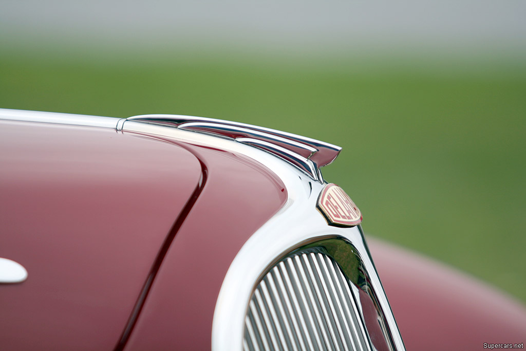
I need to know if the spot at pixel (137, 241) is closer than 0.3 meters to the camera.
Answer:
No.
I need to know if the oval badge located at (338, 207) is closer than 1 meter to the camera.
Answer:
Yes.
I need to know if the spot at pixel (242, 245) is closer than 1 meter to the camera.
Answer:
Yes.
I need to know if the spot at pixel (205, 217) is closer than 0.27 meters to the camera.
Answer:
No.
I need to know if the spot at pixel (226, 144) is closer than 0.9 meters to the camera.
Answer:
Yes.
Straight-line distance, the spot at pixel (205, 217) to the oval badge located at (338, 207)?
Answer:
0.15 meters.
